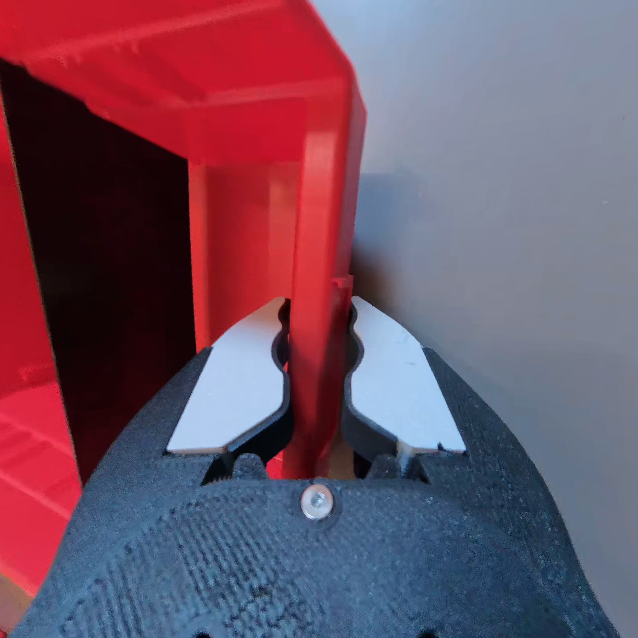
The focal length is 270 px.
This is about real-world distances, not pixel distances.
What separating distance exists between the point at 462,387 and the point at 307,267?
2.50 inches

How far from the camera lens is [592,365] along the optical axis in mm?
116

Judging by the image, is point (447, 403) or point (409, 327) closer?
point (447, 403)

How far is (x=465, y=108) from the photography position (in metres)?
0.11

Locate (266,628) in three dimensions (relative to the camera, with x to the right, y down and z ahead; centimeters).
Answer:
(-0.7, 4.3, 3.7)

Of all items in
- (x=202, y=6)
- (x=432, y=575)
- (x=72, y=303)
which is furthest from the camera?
(x=72, y=303)

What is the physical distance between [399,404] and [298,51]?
0.331 feet

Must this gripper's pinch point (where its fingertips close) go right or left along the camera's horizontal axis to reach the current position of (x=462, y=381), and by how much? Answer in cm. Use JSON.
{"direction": "right", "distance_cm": 4.4}

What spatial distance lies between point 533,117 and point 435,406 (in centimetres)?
12.0

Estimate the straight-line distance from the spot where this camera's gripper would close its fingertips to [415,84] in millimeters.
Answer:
106

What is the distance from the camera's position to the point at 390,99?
121 millimetres

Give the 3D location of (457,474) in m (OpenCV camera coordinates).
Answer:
(0.030, 0.034, 0.058)

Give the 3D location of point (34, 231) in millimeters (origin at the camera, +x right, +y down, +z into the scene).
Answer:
(-104, -32, 98)

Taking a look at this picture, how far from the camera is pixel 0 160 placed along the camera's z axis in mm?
186

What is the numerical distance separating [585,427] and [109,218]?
0.23 metres

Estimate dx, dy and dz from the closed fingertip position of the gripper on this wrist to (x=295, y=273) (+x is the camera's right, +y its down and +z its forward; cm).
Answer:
(-0.9, -0.8, -4.4)

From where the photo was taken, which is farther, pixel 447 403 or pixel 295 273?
pixel 295 273

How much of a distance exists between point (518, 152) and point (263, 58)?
103 millimetres

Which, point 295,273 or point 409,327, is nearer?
point 295,273

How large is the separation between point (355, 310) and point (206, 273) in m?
0.11

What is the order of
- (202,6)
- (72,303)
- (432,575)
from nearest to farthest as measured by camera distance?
(432,575) < (202,6) < (72,303)

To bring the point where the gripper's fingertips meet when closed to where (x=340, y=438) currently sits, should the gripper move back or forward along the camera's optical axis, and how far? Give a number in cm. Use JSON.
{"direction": "forward", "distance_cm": 2.5}

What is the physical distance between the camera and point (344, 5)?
0.12m

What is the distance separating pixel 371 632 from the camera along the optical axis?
0.120 ft

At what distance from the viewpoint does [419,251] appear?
130 millimetres

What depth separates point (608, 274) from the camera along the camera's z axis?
0.352ft

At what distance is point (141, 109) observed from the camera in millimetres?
108
